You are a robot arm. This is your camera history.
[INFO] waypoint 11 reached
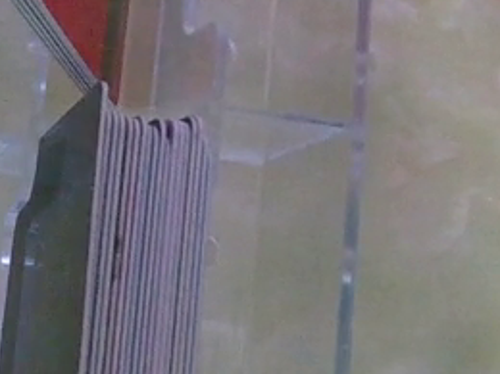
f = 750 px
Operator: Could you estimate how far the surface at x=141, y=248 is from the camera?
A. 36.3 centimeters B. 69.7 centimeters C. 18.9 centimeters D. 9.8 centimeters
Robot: D
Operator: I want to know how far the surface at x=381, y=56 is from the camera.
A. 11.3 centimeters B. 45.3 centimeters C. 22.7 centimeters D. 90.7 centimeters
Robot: C
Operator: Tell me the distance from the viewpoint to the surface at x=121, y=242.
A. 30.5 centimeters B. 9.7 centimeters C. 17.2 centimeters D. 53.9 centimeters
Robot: B
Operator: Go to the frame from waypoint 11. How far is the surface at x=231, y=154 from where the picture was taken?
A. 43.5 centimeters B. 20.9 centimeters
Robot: B
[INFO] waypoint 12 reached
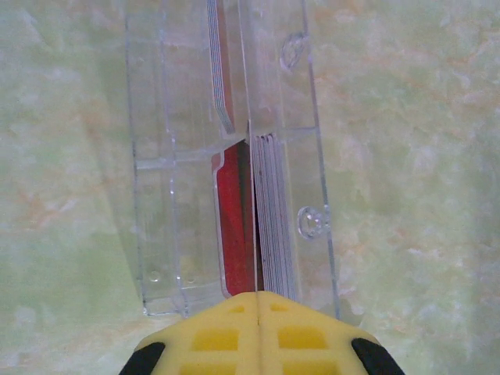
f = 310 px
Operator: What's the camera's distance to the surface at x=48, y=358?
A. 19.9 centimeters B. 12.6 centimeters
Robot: A
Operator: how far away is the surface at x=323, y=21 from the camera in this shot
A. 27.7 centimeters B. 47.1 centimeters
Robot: A
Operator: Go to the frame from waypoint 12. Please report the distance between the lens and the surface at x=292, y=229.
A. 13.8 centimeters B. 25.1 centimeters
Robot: B
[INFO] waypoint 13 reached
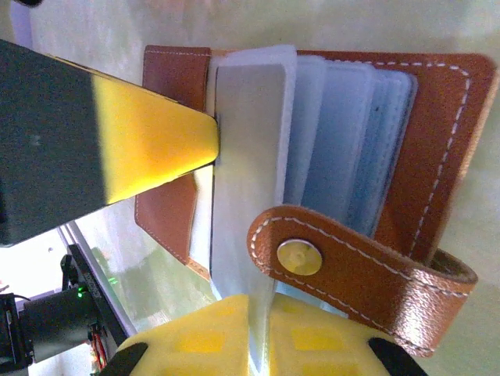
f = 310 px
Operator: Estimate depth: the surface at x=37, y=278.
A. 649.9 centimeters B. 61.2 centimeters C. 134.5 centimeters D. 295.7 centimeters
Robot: B
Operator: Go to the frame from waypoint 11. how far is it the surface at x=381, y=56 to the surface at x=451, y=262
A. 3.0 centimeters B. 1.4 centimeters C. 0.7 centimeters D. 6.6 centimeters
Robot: D
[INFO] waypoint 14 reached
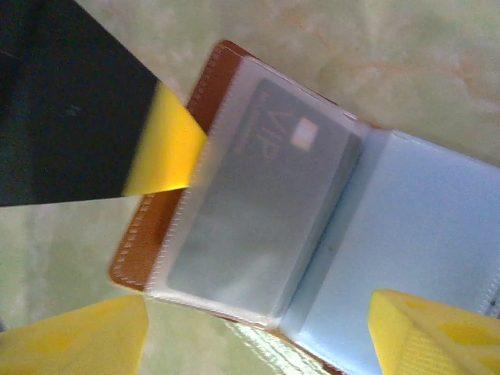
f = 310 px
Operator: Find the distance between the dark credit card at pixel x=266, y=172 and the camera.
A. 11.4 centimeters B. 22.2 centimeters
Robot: A
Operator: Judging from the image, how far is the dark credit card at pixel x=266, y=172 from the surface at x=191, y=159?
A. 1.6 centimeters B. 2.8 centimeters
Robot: B
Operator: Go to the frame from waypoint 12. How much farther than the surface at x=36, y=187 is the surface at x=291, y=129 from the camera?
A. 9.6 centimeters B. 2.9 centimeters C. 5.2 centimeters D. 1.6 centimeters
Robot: C
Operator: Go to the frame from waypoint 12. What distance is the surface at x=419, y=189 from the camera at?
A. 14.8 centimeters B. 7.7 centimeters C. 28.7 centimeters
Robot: C
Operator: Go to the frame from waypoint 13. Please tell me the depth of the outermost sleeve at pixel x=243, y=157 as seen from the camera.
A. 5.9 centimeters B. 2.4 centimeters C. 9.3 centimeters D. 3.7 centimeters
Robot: C
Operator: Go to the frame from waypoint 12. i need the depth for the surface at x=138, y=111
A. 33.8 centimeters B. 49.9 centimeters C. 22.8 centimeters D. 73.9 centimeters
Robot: C
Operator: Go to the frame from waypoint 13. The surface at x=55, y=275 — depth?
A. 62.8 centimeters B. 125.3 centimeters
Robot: A
